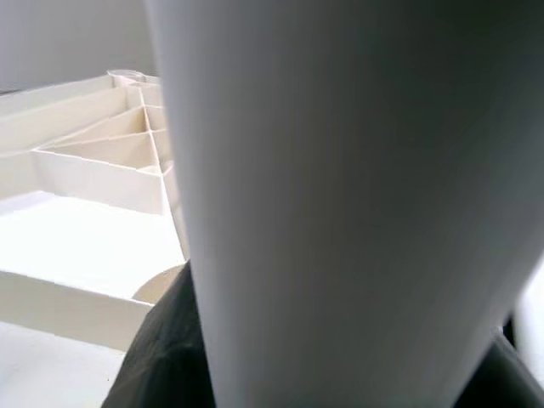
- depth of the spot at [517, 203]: 63 mm.
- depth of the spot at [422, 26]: 40 mm.
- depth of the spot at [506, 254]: 75 mm.
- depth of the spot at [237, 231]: 55 mm.
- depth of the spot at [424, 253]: 53 mm.
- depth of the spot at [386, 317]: 56 mm.
